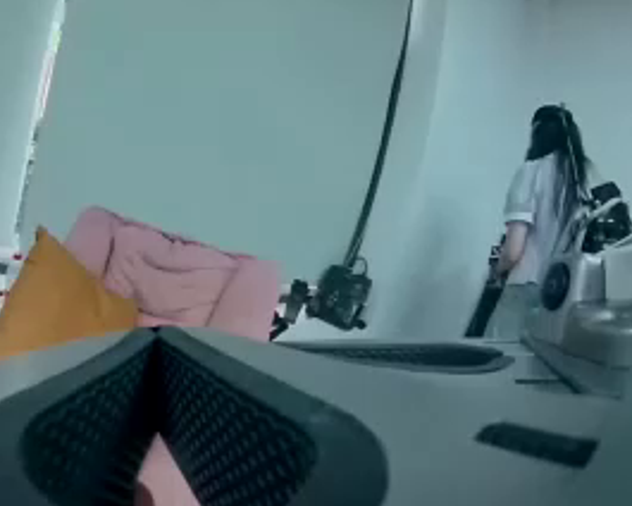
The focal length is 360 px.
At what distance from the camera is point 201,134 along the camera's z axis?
1.416 meters

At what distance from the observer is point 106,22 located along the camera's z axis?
977 mm

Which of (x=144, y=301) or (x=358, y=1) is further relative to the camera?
(x=358, y=1)

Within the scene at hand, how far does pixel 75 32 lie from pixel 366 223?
6.184 feet

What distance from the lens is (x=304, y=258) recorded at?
6.906 feet

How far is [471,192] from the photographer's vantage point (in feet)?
7.820

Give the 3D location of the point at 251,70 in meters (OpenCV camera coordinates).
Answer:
(-0.237, -0.795, 1.458)

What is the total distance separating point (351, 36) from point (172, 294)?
5.222ft

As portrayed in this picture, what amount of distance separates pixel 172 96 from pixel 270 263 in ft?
2.581

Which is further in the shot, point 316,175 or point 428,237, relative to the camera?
point 428,237

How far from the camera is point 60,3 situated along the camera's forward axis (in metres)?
0.860

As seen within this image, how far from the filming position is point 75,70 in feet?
3.196

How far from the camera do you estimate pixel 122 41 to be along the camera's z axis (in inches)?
41.26

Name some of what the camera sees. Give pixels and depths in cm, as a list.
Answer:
- orange pillow [53, 299]: 65.9 cm

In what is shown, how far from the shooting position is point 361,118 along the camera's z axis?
2007mm

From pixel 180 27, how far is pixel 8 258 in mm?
1236

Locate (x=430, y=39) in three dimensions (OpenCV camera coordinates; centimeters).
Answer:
(74.4, -115.0, 197.1)

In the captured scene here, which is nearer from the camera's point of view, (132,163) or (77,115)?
(77,115)
